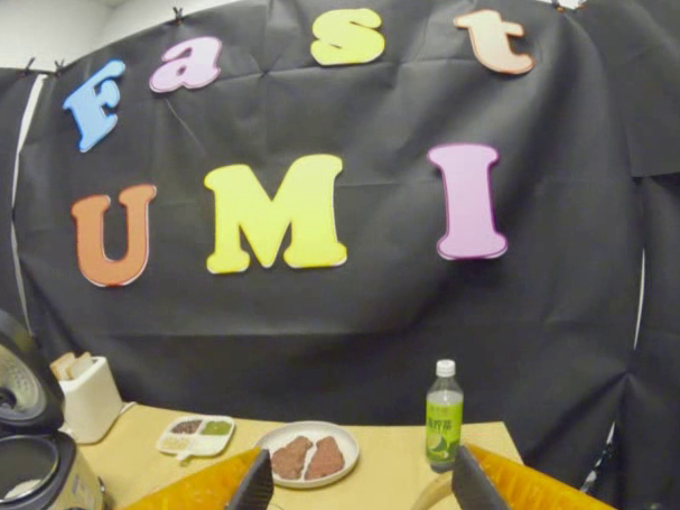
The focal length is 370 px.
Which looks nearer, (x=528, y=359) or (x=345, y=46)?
(x=528, y=359)

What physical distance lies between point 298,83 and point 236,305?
0.685 metres

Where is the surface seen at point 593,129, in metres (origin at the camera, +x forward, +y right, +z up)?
(0.735, 0.663, 0.426)

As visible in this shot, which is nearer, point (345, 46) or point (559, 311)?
point (559, 311)

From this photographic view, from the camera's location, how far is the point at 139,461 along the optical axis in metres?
0.535

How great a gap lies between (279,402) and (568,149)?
1.073 meters

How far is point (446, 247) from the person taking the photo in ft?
2.651

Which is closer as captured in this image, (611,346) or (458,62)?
(611,346)

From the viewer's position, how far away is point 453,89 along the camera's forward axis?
815 millimetres

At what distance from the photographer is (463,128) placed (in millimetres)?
816

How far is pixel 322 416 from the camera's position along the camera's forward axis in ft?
2.772

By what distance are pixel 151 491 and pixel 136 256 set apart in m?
0.690

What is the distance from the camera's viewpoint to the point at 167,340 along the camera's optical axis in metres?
0.881

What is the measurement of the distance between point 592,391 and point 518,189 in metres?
0.609

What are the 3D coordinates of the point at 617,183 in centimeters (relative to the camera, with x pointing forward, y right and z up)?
(71.4, 71.1, 25.4)

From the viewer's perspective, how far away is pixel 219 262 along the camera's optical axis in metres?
0.891

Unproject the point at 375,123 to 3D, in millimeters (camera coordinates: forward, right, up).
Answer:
(850, 85, 380)

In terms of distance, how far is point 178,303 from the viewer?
88.6 cm

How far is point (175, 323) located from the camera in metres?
0.885

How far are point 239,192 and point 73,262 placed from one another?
0.597 metres

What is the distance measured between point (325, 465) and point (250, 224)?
0.651 meters
